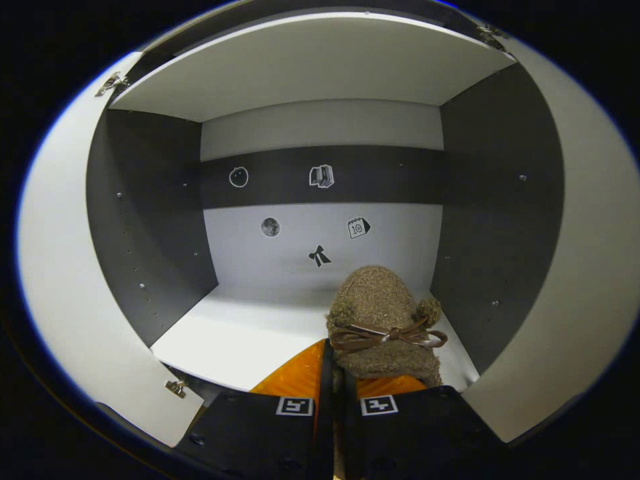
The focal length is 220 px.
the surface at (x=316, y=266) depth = 0.443 meters.
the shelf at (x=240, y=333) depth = 0.315 meters.
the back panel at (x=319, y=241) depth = 0.424 meters.
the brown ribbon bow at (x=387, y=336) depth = 0.108 meters.
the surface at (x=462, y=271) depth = 0.284 meters.
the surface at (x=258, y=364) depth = 0.244 meters.
